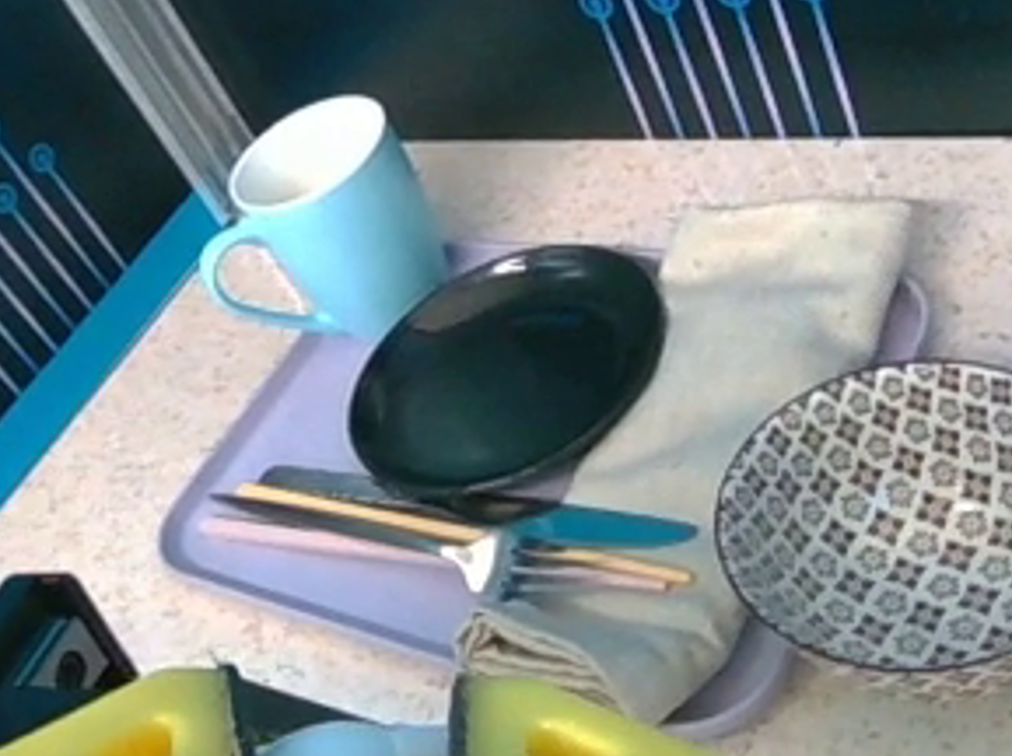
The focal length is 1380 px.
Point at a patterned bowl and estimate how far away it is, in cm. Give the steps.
Position in the image: (926, 512)
Opposite edges: (846, 666), (995, 369)
Size in pixels = sqrt((995 - 846)^2 + (666 - 369)^2) = 332 px
True size ≈ 10.6 cm
Depth = focal length * true size / size in pixels = 1380 * 10.6 / 332 = 44.1 cm
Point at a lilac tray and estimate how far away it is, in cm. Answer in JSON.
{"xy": [411, 607], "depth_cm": 54.8}
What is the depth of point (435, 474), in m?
0.577
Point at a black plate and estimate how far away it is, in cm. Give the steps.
Position in the image: (527, 355)
Opposite edges: (353, 449), (660, 296)
Size in pixels = sqrt((660 - 353)^2 + (449 - 296)^2) = 343 px
True size ≈ 15.0 cm
Depth = focal length * true size / size in pixels = 1380 * 15.0 / 343 = 60.3 cm
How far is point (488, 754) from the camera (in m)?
0.077
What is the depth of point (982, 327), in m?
0.528
